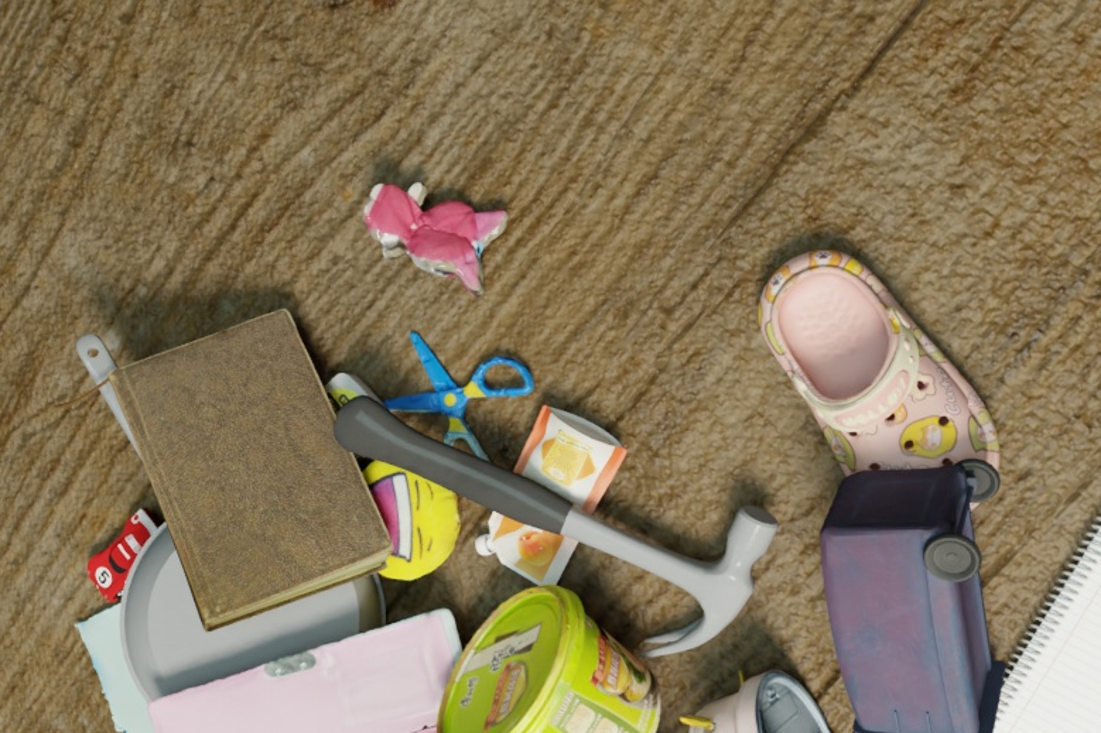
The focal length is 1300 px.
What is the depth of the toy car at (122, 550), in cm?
107.8
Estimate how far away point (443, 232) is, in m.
0.911
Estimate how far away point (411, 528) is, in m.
0.946
